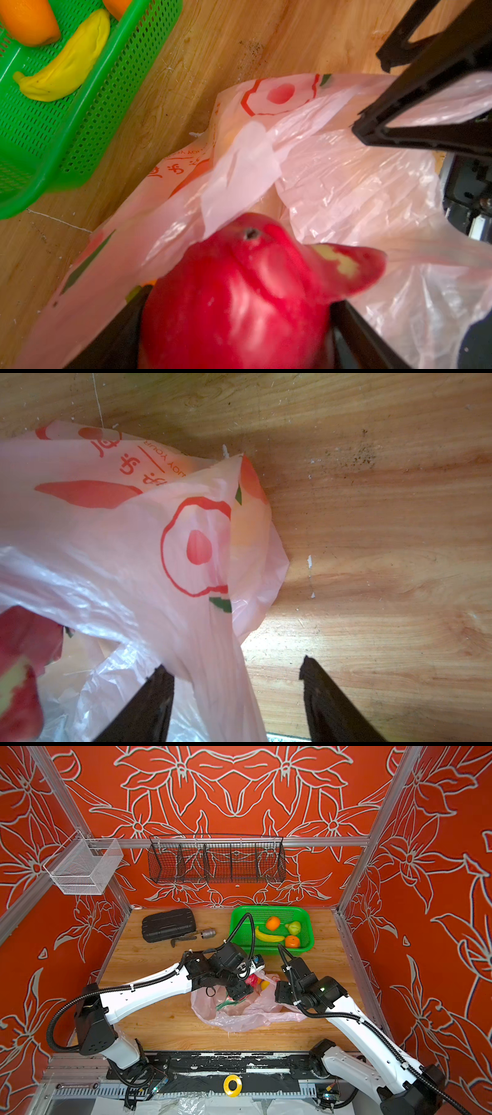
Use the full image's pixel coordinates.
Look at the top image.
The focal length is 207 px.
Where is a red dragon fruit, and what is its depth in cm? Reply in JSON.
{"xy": [235, 287], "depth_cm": 6.6}
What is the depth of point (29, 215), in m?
0.276
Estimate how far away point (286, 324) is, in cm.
6.7
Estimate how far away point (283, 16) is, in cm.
29.1
